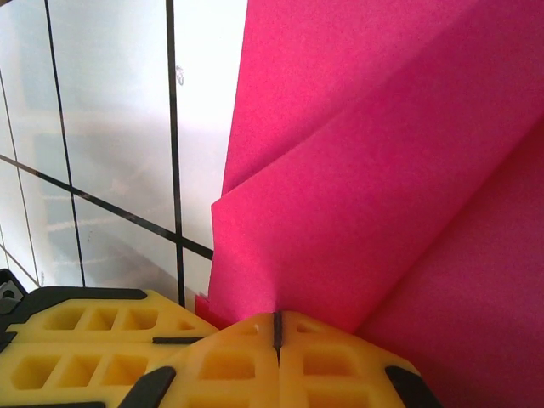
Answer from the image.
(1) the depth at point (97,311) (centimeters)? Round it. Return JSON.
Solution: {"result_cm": 11}
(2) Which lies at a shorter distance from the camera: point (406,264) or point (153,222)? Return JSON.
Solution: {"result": "point (406,264)"}
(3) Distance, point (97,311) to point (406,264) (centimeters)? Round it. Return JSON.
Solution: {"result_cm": 10}
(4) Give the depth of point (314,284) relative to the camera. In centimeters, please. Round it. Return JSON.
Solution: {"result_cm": 8}
